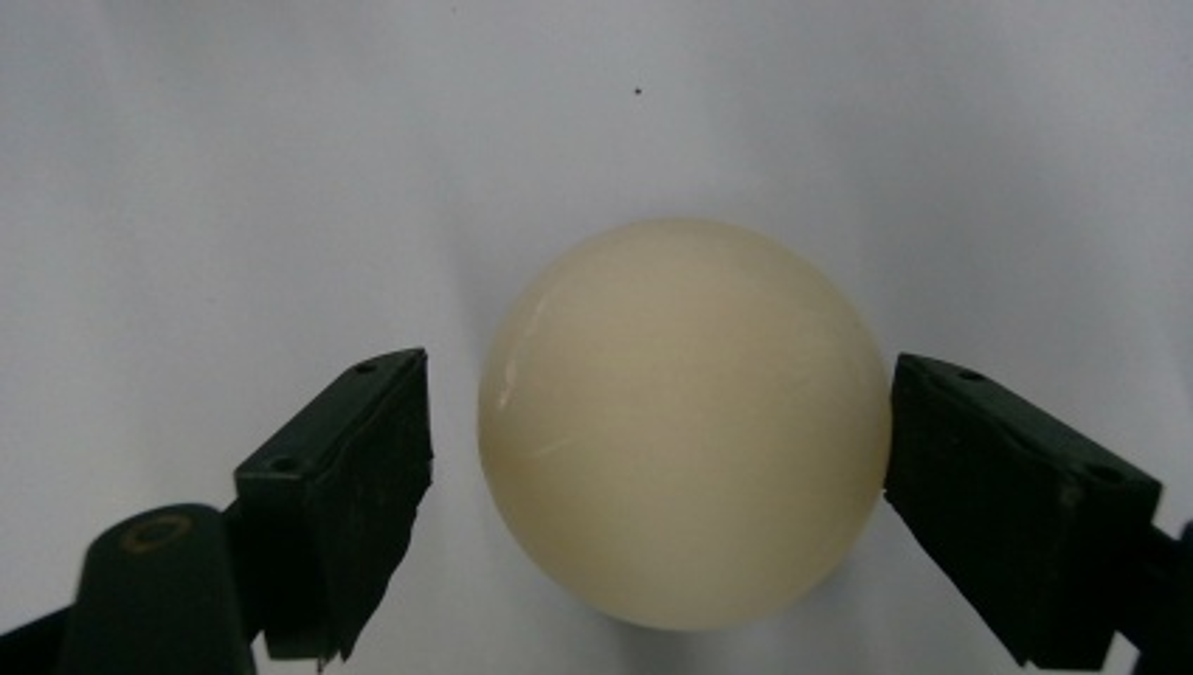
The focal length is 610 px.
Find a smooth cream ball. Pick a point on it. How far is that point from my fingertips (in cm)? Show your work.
Where the fingertips would meet: pixel (643, 372), depth ≈ 11.2 cm
Smooth cream ball: pixel (685, 412), depth ≈ 8.9 cm
Forward = object depth − fingertip depth = 8.9 − 11.2 = -2.3 cm
Right of the fingertips ≈ 0.4 cm
Down from the fingertips ≈ 0.4 cm
Straight-line distance = √(forward² + right² + down²) = √((-2.3)² + 0.4² + 0.4²) = 2.4 cm
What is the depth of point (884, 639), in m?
0.122
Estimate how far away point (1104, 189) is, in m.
0.121
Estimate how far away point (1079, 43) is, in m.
0.122
